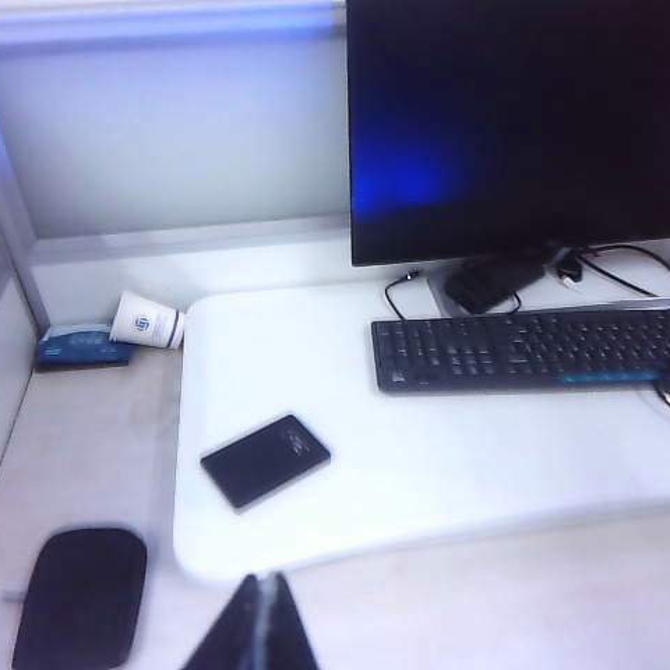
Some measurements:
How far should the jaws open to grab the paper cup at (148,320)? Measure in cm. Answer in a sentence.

The true width of the paper cup at (148,320) is 6.3 cm.

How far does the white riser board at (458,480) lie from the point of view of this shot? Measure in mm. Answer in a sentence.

In this image, the depth of the white riser board at (458,480) is roughly 662 mm.

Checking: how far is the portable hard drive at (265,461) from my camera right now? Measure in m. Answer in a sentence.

The camera sees the portable hard drive at (265,461) at a depth of 0.675 m.

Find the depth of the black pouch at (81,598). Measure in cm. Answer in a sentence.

The range from the camera to the black pouch at (81,598) is 60.1 cm.

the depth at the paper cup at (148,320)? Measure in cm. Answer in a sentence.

The camera is separated from the paper cup at (148,320) by 89.2 cm.

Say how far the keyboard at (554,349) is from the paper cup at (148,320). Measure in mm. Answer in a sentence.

The keyboard at (554,349) and the paper cup at (148,320) are 546 mm apart.

